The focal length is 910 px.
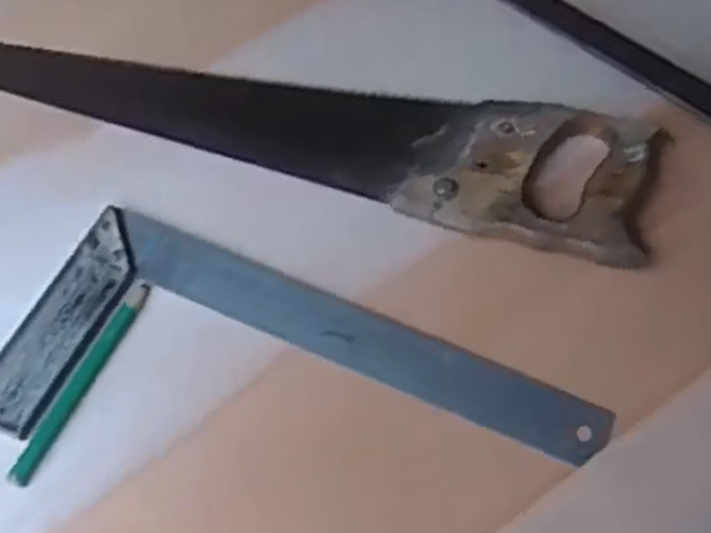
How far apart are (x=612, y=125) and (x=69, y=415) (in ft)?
1.317

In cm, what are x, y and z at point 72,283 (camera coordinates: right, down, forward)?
(-17.7, 1.0, 59.6)

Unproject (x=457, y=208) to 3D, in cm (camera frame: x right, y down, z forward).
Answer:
(6.7, -3.8, 59.5)

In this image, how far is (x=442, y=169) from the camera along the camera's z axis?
24.21 inches

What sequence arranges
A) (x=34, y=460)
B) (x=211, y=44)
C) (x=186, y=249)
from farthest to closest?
1. (x=211, y=44)
2. (x=186, y=249)
3. (x=34, y=460)

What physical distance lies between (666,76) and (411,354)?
10.39 inches

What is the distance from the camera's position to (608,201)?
1.945 feet

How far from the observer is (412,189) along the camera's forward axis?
0.604 m

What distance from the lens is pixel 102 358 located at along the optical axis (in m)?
0.577

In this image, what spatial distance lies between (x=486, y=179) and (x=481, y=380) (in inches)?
5.31

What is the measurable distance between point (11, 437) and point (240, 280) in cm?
16.0

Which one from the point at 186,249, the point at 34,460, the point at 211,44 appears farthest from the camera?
the point at 211,44

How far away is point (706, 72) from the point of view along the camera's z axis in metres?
0.740

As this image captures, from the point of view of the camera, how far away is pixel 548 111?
0.635 m

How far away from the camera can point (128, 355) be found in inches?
22.70

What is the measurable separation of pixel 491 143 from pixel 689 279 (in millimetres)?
161

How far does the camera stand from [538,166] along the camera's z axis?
2.032 feet

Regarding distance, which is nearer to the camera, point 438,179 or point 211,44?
point 438,179

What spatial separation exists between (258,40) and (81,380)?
282 millimetres

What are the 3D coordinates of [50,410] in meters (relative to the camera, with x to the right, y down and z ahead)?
(-0.179, 0.084, 0.563)

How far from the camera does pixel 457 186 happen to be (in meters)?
0.602

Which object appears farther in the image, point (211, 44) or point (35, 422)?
point (211, 44)

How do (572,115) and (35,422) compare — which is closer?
(35,422)
